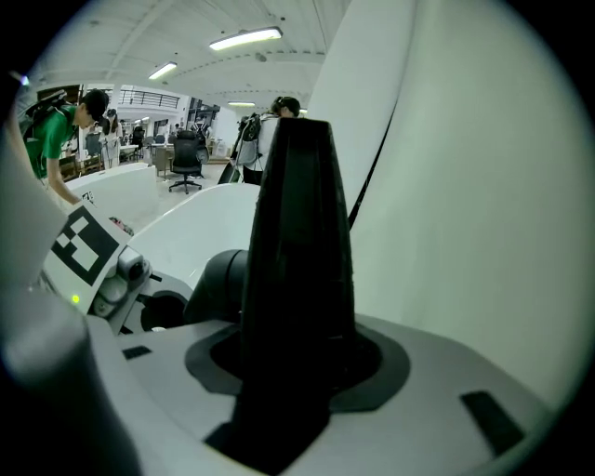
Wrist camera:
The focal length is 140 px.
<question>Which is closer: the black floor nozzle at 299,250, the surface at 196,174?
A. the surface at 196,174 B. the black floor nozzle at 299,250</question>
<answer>B</answer>
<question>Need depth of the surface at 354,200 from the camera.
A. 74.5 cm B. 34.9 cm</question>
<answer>B</answer>
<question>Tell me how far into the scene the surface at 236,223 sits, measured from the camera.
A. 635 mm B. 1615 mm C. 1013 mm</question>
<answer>C</answer>
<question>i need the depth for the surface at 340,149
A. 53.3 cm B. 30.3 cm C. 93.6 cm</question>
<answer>B</answer>
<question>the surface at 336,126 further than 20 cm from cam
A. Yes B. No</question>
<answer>A</answer>
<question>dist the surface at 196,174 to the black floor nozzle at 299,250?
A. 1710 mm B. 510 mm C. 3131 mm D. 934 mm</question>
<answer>C</answer>
